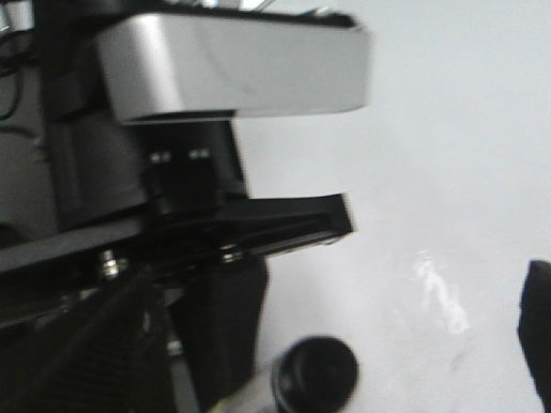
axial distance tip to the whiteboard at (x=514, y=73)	0.333 m
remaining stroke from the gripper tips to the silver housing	0.027 m
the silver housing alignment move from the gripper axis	0.026 m to the left, 0.048 m up
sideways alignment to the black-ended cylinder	0.008 m to the left
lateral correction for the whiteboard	Right
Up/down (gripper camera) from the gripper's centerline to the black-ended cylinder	Down
